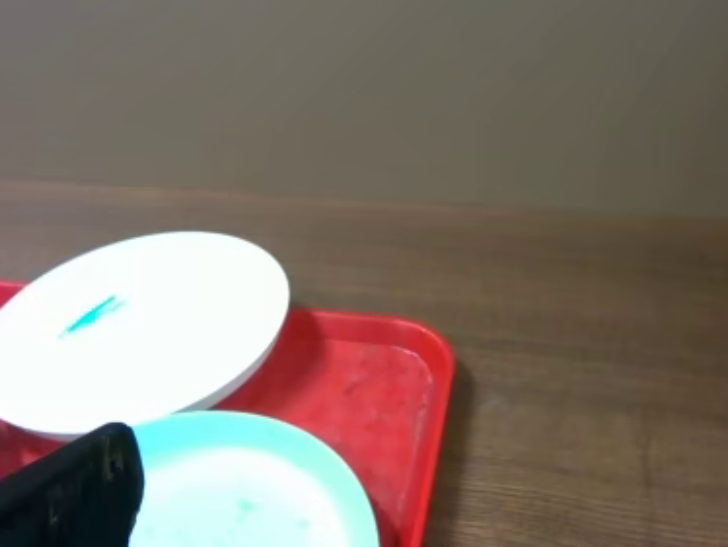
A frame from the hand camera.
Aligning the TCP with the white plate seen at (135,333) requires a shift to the left.
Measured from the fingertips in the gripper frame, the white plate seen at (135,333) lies 0.205 m to the left, 0.167 m down and 0.274 m forward.
